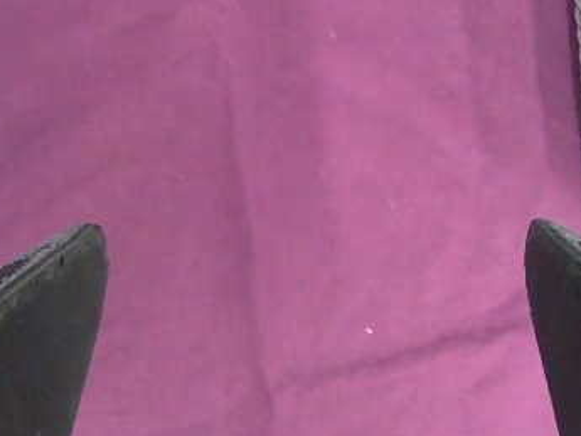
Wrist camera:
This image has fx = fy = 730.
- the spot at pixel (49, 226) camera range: 27cm
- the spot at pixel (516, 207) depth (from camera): 34cm
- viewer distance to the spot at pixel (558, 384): 13cm
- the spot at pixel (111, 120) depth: 27cm
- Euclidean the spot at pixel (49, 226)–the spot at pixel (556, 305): 19cm
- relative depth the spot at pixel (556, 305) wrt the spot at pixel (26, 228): -14cm
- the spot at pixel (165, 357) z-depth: 29cm
